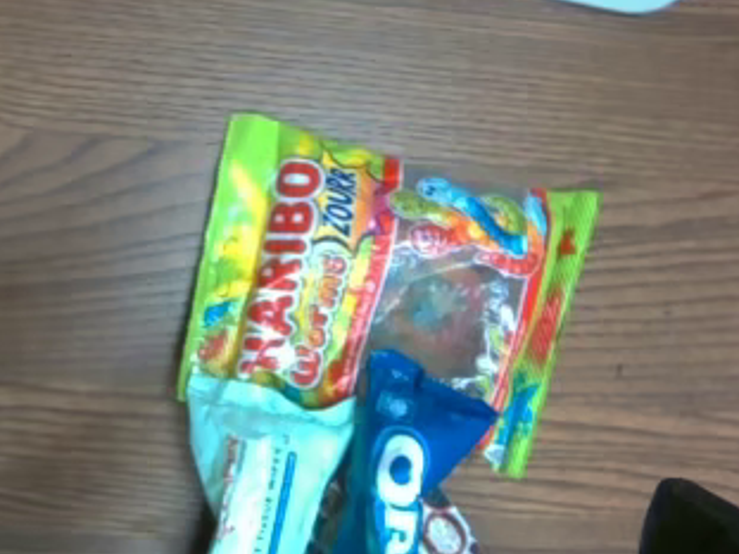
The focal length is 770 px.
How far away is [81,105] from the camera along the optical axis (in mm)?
362

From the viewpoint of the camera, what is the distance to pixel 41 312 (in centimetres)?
35.4

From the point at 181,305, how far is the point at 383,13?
0.185m

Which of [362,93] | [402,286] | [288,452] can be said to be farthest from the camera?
[362,93]

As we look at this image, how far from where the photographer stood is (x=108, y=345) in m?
0.363

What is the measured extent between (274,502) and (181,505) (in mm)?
62

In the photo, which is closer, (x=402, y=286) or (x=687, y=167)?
(x=402, y=286)

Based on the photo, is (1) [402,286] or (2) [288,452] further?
(1) [402,286]

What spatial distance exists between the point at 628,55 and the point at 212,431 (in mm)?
300

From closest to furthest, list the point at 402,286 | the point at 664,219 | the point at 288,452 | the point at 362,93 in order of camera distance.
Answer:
1. the point at 288,452
2. the point at 402,286
3. the point at 362,93
4. the point at 664,219

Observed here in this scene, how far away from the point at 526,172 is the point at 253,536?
0.762 feet

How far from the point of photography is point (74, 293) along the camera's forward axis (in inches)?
14.14

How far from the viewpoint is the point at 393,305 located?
37.2 centimetres

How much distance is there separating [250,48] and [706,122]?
0.833ft

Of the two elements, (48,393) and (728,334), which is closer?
(48,393)

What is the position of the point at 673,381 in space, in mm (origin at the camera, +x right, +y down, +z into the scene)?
(158, 55, 447)

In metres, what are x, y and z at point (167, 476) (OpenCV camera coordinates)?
(-0.099, 0.098, 0.370)

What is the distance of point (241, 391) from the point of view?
13.97 inches

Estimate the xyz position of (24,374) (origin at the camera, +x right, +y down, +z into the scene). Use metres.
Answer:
(-0.166, 0.048, 0.351)

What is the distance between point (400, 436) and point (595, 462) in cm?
13.7

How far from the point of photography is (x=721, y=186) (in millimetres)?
459

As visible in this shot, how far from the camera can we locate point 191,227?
376 mm

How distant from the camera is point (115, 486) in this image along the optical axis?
1.190ft
